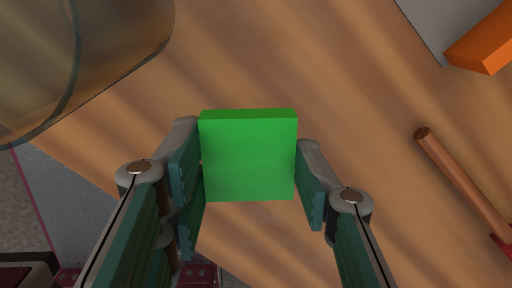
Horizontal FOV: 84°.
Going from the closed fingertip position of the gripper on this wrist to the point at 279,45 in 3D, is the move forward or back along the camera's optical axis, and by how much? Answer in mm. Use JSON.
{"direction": "forward", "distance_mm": 69}

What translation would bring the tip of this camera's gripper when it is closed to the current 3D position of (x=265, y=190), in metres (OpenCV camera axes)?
(0.008, 0.009, 0.011)

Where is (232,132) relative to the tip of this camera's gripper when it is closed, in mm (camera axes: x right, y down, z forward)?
(-7, -19, -3)

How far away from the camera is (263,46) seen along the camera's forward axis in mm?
201

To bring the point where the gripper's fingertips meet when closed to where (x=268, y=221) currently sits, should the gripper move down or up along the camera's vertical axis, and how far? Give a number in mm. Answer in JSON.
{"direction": "down", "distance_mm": 58}

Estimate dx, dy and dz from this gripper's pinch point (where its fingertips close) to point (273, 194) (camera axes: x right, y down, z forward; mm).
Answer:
(12, 12, 12)

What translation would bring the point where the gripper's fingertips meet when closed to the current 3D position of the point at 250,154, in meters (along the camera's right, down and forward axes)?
(0.001, -0.009, 0.002)

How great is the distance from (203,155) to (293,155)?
0.04 meters

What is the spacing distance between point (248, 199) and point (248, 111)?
0.145ft

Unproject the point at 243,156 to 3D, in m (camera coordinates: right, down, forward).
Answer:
(-0.006, 0.006, 0.134)

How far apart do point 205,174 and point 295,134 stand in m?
0.05

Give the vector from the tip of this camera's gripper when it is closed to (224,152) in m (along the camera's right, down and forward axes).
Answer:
(-0.011, -0.010, 0.001)

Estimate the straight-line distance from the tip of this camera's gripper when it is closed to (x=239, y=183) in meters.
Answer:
0.01

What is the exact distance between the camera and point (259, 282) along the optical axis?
30.0cm

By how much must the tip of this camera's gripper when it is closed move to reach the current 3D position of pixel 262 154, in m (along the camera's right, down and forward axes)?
(0.006, -0.009, 0.002)

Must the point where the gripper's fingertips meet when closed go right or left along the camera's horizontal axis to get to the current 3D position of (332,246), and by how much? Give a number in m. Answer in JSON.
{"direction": "right", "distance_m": 0.030}

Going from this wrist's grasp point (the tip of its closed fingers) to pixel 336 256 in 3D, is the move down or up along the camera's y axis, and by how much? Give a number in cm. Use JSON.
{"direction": "down", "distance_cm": 2.3}

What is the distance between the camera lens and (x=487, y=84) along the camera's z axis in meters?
0.22

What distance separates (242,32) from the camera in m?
0.20

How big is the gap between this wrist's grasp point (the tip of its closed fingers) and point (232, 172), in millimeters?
10
